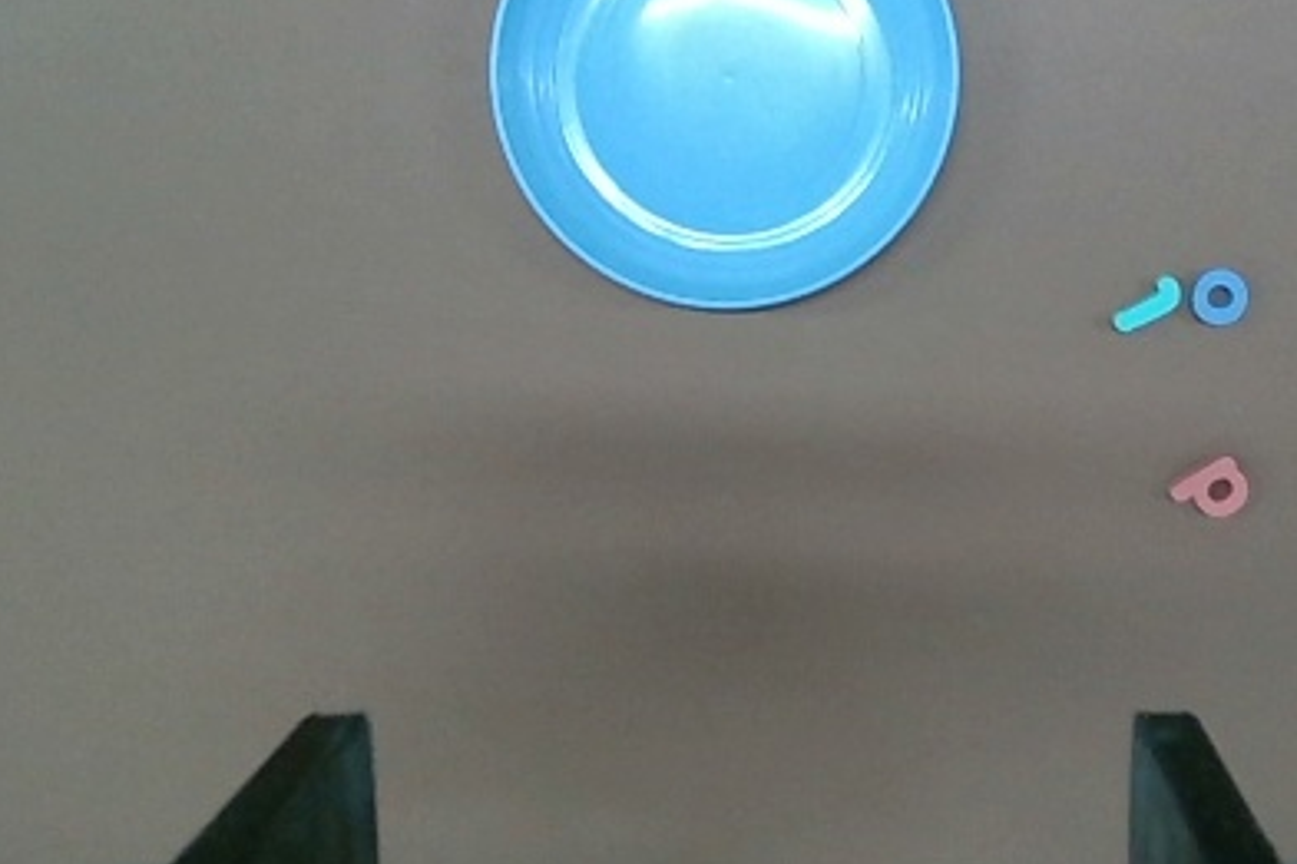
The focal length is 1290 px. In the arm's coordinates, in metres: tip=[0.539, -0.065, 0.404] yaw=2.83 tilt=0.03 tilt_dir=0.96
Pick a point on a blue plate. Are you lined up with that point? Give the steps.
Blue plate: pixel (729, 44)
Going straight down, the gripper lands at: (823, 292)
Offset right in the image ~ -0.038 m
Offset up in the image ~ 0.106 m
Image right, in the arm's axes = (cos(yaw), sin(yaw)) = (cos(2.83), sin(2.83)) = (-0.952, 0.307)
Image up, in the arm's axes = (-sin(yaw), cos(yaw)) = (-0.307, -0.952)
Move = offset right * image right + offset up * image up = -0.038 * (-0.952, 0.307) + 0.106 * (-0.307, -0.952) = (0.004, -0.113) m
Target = tip + move = (0.539, -0.065) + (0.004, -0.113) = (0.543, -0.178) m
Distance to move = sqrt(0.004**2 + (-0.113)**2) = 0.113 m
Lined up (within 0.02 m)? 0.113 >= 0.02, so no
